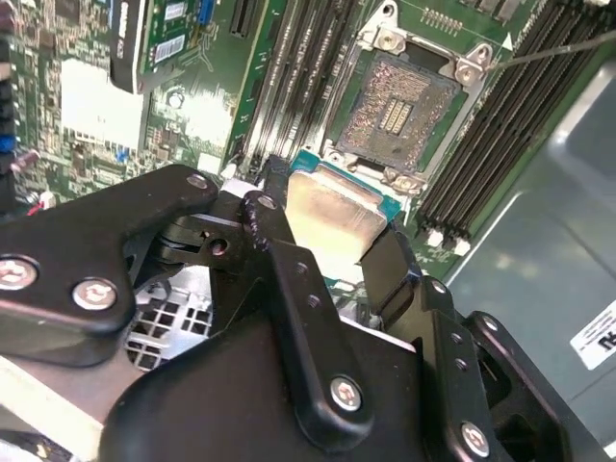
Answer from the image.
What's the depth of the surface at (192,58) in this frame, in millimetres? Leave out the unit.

206

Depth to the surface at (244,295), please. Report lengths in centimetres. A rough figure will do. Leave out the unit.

9

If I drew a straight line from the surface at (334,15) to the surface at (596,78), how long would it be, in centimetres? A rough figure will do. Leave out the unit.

15

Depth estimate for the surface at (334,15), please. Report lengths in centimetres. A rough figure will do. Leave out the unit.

19

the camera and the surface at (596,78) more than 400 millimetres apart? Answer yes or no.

no

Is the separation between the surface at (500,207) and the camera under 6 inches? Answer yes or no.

no

